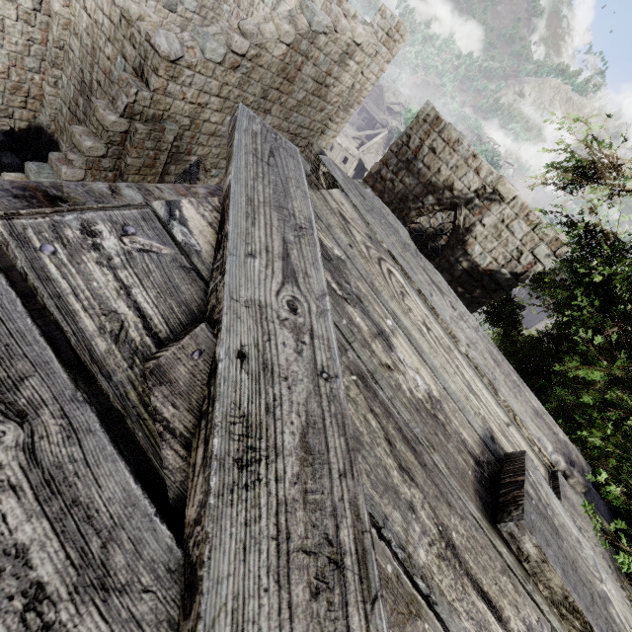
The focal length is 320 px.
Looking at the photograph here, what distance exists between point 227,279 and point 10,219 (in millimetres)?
723

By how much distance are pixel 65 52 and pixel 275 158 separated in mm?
14677

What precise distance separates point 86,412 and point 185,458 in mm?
309

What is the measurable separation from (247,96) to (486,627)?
1444cm

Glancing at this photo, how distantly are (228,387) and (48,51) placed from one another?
16.4 m

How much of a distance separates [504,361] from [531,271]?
8.21 metres

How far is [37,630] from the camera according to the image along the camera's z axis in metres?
0.64

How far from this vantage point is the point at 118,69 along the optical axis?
32.3 feet

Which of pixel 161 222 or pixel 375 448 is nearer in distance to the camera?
pixel 161 222

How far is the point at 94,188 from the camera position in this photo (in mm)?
2049

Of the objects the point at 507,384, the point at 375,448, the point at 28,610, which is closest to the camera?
the point at 28,610

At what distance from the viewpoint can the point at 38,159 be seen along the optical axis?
12.9 meters

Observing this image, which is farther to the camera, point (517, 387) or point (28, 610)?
point (517, 387)

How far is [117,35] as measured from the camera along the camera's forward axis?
9.48 m

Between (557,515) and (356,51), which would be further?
(356,51)

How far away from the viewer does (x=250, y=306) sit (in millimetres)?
1296

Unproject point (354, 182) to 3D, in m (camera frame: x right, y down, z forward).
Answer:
(0.37, -1.30, 3.07)

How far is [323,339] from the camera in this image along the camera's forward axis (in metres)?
1.46

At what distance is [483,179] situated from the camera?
9445 mm

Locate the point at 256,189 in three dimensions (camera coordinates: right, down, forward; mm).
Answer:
(-344, -730, 1818)

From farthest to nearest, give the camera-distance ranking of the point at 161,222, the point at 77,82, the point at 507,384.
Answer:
the point at 77,82 → the point at 507,384 → the point at 161,222

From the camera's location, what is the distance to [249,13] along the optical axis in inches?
667

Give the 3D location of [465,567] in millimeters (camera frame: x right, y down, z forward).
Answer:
(731, 1229, 1545)
